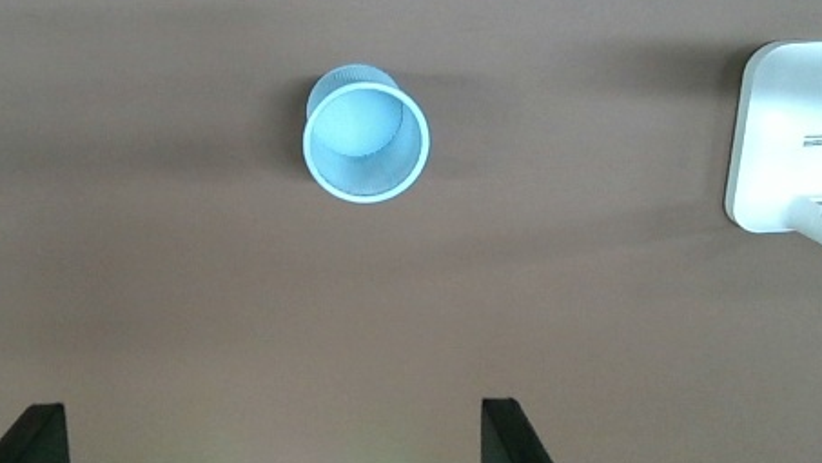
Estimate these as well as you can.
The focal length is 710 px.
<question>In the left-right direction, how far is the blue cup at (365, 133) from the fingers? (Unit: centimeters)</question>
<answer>5.2 centimeters right or so.</answer>
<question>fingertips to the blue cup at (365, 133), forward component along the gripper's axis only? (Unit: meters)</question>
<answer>Around 0.434 meters to go.</answer>
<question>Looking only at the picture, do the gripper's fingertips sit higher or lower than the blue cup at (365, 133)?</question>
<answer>The gripper's fingertips are lower in the picture.</answer>
